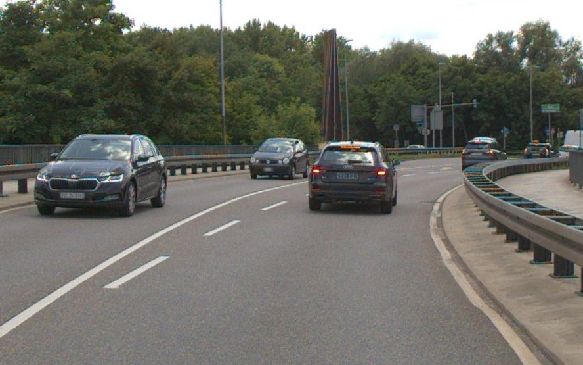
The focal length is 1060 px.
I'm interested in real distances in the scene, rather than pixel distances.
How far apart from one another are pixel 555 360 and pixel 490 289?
344 cm

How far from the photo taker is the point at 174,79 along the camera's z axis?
53.1 m

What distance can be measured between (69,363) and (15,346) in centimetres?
68

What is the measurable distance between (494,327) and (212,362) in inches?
107

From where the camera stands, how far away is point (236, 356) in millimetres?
7595

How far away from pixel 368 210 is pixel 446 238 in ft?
21.3

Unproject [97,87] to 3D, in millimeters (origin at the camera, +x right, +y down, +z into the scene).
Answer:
(-9304, -4319, 50657)

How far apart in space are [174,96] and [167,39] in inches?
210

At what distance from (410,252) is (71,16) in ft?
140

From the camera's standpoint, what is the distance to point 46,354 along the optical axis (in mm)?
7534

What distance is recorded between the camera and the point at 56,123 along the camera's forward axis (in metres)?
49.6

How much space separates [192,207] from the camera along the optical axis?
75.4 feet

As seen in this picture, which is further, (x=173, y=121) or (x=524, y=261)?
(x=173, y=121)

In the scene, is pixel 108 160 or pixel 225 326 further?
pixel 108 160

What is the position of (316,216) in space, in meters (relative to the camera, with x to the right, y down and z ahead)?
(0.49, 0.63, 21.09)

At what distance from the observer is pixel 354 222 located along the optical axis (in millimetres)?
20507

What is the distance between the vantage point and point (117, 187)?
780 inches

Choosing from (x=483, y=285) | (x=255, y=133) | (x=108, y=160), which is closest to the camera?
(x=483, y=285)

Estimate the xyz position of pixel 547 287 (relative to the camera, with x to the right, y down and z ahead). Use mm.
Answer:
(2530, 979, 10521)

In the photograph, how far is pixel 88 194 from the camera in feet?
65.4

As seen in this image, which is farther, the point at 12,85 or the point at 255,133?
the point at 255,133

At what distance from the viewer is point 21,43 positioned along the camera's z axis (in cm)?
5344

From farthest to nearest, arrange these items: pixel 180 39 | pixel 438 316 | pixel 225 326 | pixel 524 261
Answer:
pixel 180 39, pixel 524 261, pixel 438 316, pixel 225 326
